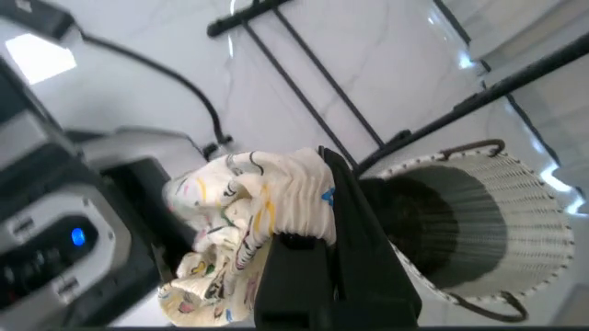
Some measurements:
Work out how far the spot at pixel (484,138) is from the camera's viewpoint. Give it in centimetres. approx. 124.5 centimetres
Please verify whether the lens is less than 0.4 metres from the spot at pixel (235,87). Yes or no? no
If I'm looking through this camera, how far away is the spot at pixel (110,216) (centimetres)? approx. 41.9 centimetres
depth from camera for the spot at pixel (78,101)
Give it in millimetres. approx. 915 millimetres
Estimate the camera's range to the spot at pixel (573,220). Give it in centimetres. approx. 126.0 centimetres
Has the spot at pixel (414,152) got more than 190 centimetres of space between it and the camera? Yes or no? no
